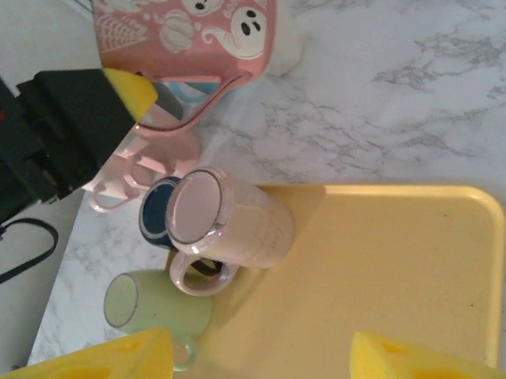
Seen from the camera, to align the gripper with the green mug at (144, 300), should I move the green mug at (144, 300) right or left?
right
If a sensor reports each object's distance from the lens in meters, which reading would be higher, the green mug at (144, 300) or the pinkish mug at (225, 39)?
the green mug
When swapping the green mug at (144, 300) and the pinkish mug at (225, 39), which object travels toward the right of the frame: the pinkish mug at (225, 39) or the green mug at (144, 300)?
the green mug
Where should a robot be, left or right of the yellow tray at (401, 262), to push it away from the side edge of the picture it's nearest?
right
